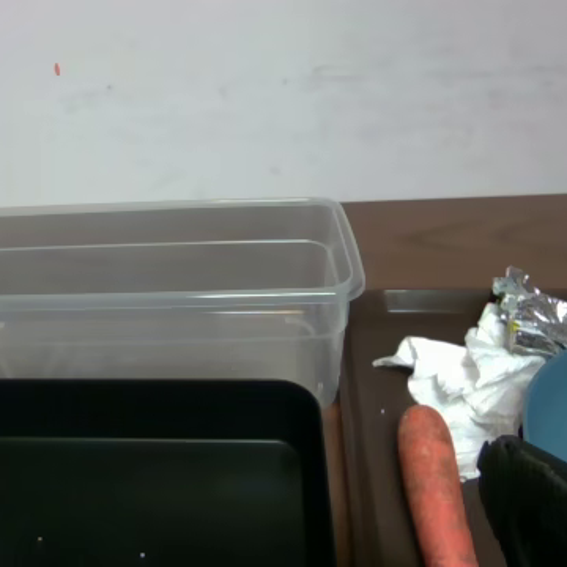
1. To close the sideways distance to the carrot, should the arm shift left or right as seen by the wrist camera? Return JSON.
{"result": "right"}
2. Measuring the gap starting at the carrot and ending at the gripper, which direction would the ruler point, from the camera's view, right or left? Return JSON.
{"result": "left"}
